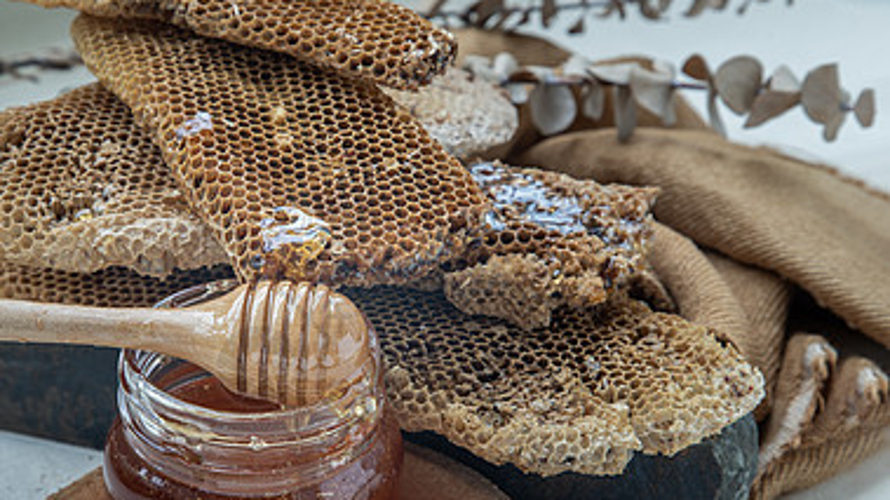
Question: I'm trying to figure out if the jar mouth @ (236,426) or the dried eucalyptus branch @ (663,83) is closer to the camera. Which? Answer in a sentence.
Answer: Weighing the jar mouth @ (236,426) against the dried eucalyptus branch @ (663,83) for camera distance, the nearer is the jar mouth.

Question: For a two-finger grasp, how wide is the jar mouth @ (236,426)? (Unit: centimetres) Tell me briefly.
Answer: The true width of the jar mouth @ (236,426) is 6.4cm.

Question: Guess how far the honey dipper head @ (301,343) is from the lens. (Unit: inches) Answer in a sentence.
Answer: The honey dipper head @ (301,343) appears at a camera distance of 14.8in.

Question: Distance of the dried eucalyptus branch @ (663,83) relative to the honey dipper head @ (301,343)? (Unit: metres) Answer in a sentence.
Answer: As the crow flies, the honey dipper head @ (301,343) to the dried eucalyptus branch @ (663,83) is 0.262m.

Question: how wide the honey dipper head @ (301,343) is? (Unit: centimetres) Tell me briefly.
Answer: The honey dipper head @ (301,343) measures 3.0cm across.

